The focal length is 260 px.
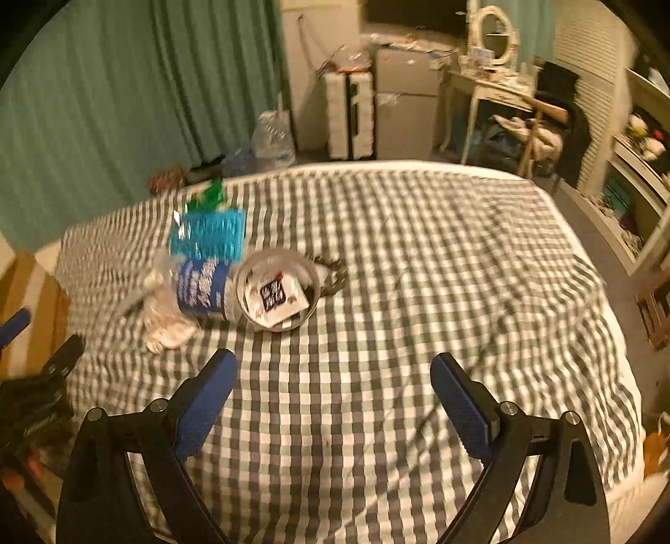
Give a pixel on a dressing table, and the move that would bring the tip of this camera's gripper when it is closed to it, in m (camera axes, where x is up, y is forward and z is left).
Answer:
(490,88), offset (1.235, 0.908, -0.964)

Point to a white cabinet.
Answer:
(402, 109)

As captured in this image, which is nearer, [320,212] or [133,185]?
[320,212]

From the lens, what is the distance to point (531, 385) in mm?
190

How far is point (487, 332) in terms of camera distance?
0.233 metres

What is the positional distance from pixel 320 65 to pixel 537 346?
1.926 metres

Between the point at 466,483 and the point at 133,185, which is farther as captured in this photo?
the point at 133,185

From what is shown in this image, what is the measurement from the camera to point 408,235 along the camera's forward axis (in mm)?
310

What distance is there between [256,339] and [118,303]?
0.243 metres

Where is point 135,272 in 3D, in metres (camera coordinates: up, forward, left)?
(0.014, 0.308, 0.305)

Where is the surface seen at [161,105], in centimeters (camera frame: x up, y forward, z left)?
(128.5, 122.9, 126.3)

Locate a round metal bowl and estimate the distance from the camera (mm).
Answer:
(279, 289), 264 mm

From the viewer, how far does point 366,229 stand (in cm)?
31.7

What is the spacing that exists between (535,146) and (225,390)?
153.0 cm

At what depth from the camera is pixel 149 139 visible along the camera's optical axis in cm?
121.8

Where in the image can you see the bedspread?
(419, 272)

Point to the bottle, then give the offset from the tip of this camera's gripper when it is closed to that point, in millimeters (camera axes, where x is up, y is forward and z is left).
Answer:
(201, 289), offset (29, 88, 124)

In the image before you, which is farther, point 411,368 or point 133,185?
point 133,185

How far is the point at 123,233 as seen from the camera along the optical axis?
35.4 centimetres

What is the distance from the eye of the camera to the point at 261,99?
1.505m

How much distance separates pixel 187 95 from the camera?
4.351 feet

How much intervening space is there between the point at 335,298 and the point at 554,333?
267 mm
